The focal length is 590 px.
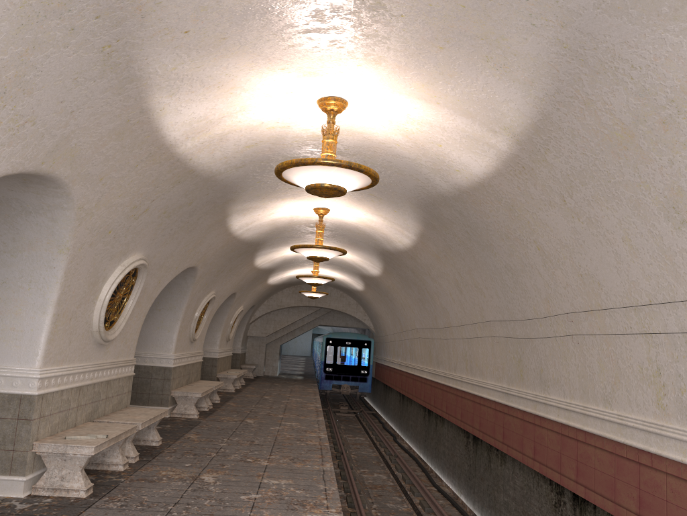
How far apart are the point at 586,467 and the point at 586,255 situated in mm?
2242

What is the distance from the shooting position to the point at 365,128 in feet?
21.1

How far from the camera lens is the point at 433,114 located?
18.3 ft

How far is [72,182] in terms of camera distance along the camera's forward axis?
508cm

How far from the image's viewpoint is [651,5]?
3117 mm

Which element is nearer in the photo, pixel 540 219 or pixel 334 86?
pixel 334 86

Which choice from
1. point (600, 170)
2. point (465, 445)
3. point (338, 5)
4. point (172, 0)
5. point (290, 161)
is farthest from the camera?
point (465, 445)

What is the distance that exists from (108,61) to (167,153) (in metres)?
1.94

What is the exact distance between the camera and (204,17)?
4.06 m

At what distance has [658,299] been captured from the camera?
15.5 ft

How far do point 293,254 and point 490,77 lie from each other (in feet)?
38.6

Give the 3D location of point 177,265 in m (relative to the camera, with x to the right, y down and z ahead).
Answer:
(-2.69, 0.11, 9.62)

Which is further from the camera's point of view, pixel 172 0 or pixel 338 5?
pixel 338 5

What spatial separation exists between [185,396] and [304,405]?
172 inches

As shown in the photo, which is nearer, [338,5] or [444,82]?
[338,5]

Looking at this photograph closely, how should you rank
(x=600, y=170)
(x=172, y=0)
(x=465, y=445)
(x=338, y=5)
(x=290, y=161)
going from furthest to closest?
1. (x=465, y=445)
2. (x=290, y=161)
3. (x=600, y=170)
4. (x=338, y=5)
5. (x=172, y=0)

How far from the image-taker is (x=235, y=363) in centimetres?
2366

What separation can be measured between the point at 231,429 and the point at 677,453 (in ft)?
25.8

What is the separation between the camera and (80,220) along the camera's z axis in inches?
223

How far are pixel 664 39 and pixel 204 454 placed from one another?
7.49m

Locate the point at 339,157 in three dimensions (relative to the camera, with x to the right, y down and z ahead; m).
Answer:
(-0.05, -1.27, 7.55)

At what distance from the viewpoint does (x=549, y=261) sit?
249 inches

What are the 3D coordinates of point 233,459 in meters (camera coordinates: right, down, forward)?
(-1.51, 2.77, 8.18)
